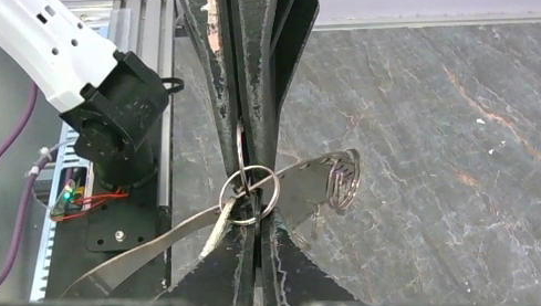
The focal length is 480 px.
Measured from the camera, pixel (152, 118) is 0.44 m away.
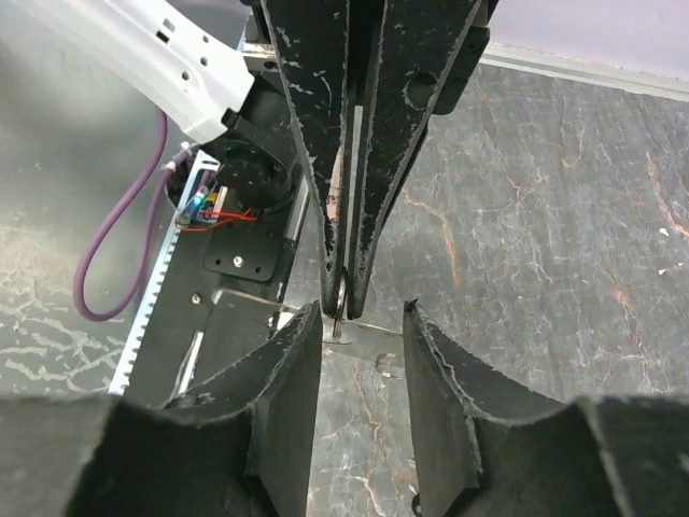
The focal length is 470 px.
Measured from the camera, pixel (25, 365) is 0.43 m away.
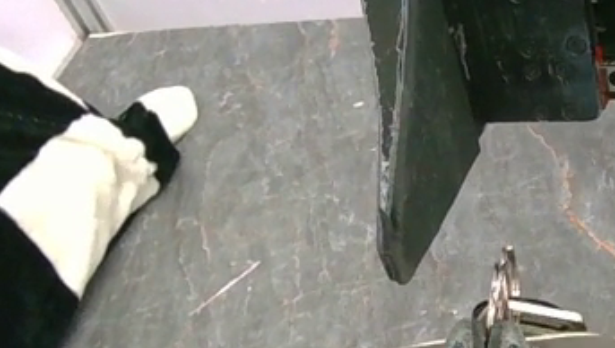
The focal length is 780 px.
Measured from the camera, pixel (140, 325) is 0.66 m away.
